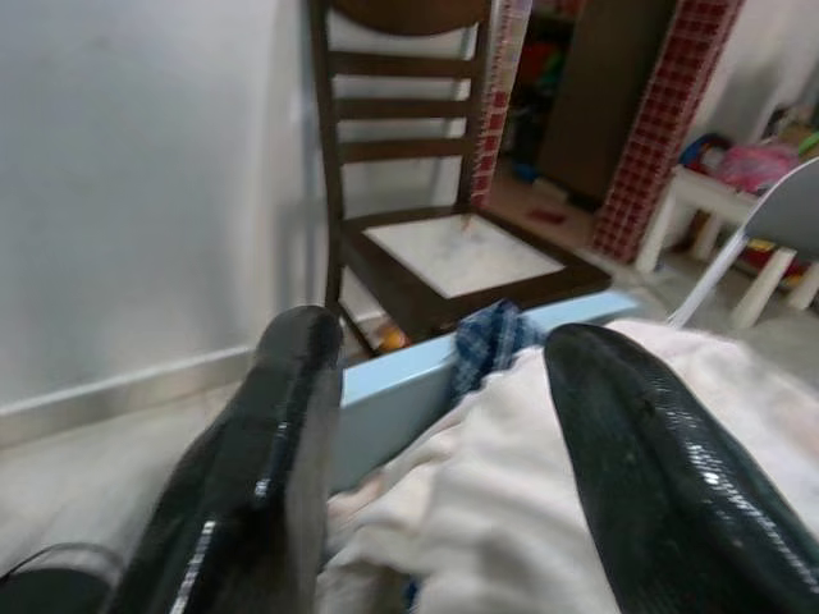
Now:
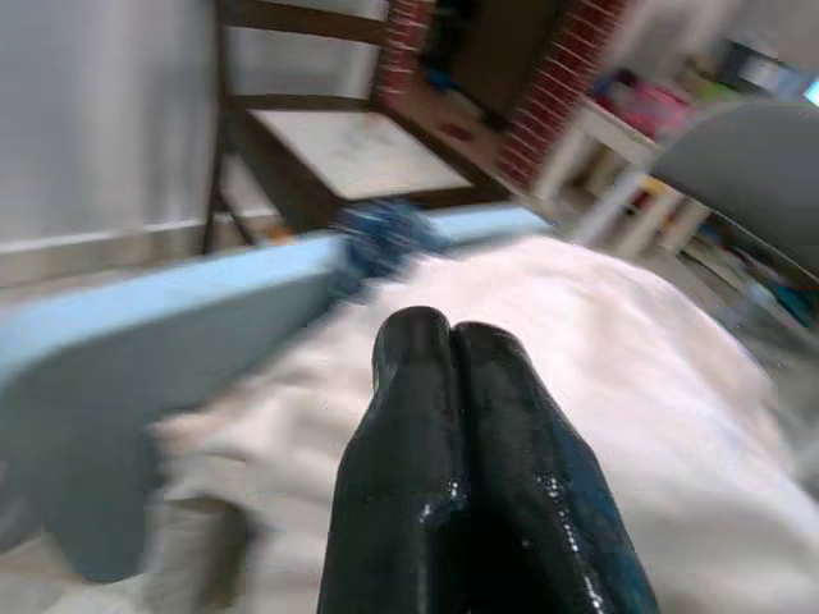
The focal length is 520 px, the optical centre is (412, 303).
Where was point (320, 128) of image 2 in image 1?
[420, 236]
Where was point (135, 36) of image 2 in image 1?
[266, 185]
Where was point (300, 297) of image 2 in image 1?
[423, 391]
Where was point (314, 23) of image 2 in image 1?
[407, 150]
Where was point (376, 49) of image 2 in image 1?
[461, 160]
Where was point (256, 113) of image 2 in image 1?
[364, 231]
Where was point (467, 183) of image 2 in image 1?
[564, 267]
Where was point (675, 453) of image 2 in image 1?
hidden
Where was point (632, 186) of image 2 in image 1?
[732, 251]
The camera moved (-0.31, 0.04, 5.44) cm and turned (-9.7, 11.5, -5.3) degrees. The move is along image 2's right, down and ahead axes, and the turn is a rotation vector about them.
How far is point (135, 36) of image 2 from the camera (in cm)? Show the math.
Same point in image 1: (266, 185)
Lens distortion: small
With the camera's turn undone = (266, 185) rotated by (9.7, -11.5, 5.3) degrees = (150, 53)
Disparity in y = 53 - 36 = 17 px
Pixels from centre = 53 - 303 = -250 px
Depth = (focal length * move down - pixels from centre * move ahead) / disparity = (520 * 0.04 - (-250) * 5.44) / 17 = (20.8 - (-1360)) / 17 = 1380.8 / 17 = 81.2 cm
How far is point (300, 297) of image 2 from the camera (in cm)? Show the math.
Same point in image 1: (423, 391)
Lens distortion: small
With the camera's turn undone = (423, 391) rotated by (9.7, -11.5, 5.3) degrees = (314, 298)
Disparity in x = 314 - 300 = 14 px
Pixels from centre = 314 - 412 = -98 px
Depth = (focal length * move right - pixels from centre * move ahead) / disparity = (520 * (-0.31) - (-98) * 5.44) / 14 = (-161.2 - (-533.12)) / 14 = 371.92 / 14 = 26.6 cm
